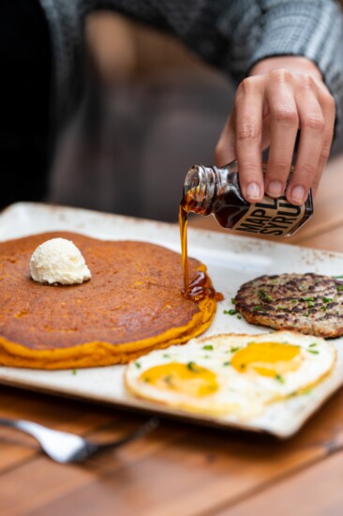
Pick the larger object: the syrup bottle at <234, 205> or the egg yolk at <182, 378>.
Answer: The syrup bottle.
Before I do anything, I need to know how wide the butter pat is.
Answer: 0.040 m
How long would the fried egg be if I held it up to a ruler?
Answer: 0.121 m end to end.
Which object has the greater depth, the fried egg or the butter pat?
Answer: The butter pat.
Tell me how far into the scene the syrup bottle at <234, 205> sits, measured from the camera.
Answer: 0.727 m or so.
